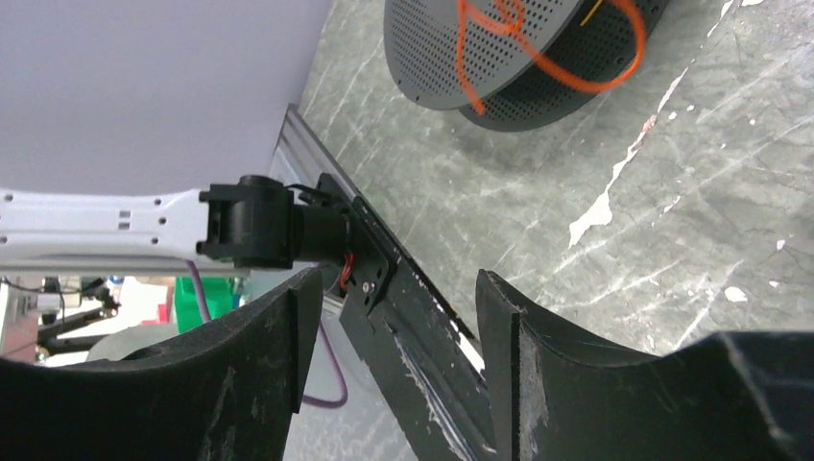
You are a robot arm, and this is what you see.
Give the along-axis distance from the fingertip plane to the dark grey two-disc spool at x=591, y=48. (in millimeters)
173 millimeters.
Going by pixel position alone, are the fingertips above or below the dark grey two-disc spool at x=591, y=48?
Below.
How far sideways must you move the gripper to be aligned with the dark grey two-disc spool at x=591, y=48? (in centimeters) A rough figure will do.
12 centimeters to the right.
